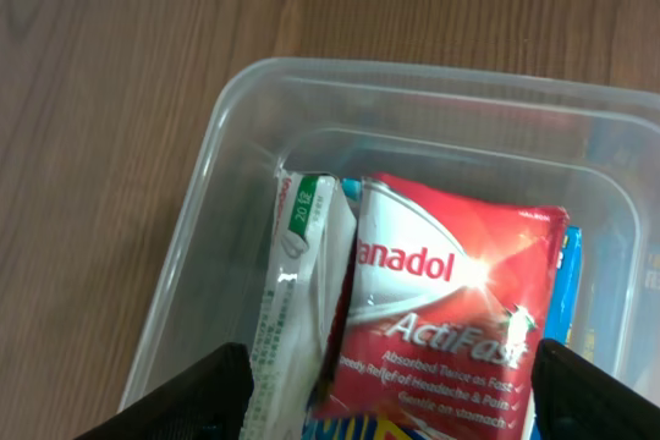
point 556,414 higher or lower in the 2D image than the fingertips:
lower
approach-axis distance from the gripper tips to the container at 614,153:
101 mm
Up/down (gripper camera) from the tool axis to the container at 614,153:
up
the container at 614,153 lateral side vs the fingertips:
right
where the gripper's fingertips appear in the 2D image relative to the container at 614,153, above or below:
below
